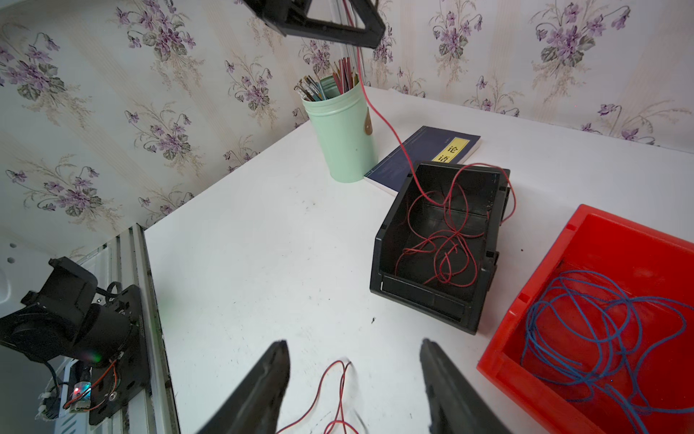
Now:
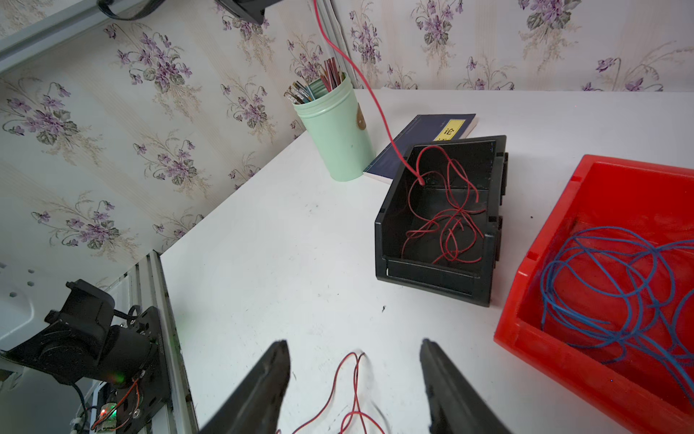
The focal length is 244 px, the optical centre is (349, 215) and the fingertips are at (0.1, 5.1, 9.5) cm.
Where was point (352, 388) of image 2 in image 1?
[337, 395]
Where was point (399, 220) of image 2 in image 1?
[397, 235]
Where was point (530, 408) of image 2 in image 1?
out of view
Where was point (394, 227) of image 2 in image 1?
[392, 243]
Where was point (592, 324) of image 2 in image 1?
[566, 364]
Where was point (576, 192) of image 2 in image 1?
[570, 240]
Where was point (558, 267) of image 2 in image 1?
[542, 307]
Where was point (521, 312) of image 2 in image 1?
[506, 347]
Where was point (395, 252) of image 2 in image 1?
[390, 267]
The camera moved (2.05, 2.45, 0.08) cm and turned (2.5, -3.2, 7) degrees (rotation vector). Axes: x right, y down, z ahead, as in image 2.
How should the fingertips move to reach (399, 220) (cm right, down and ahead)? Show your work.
In image 1: (397, 235)
Lens distortion: small
Corrected for the turn = (397, 235) rotated by (-2.5, 3.2, -7) degrees = (414, 239)
Parallax in y = 239 - 220 = 19 px
Pixels from centre = 239 - 215 = 24 px
Depth = (focal length × move down - pixels from centre × move ahead) / parallax = (244 × 2.45 - 24 × 0.08) / 19 = (597.8 - 1.92) / 19 = 595.88 / 19 = 31.4 cm
Right of the camera = (x - centre x) × depth / focal length = (399 - 349) × 31.4 / 244 = 6.4 cm
Down from the camera = (y - centre y) × depth / focal length = (220 - 215) × 31.4 / 244 = 0.6 cm
Offset = (right, down, depth) - fingertips = (6.4, 0.6, 31.4) - (0.1, 5.1, 9.5) = (6.3, -4.5, 21.9) cm
If I closed now, would that point be between the fingertips? no
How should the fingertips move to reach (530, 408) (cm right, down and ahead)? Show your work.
In image 1: out of view, so can't triangulate
Estimated depth ≈ 19.7 cm
Right of the camera ≈ 14.7 cm
Down from the camera ≈ 14.6 cm
Offset = (right, down, depth) - fingertips = (14.7, 14.6, 19.7) - (0.1, 5.1, 9.5) = (14.6, 9.5, 10.2) cm
If I closed now, would that point be between the fingertips? no
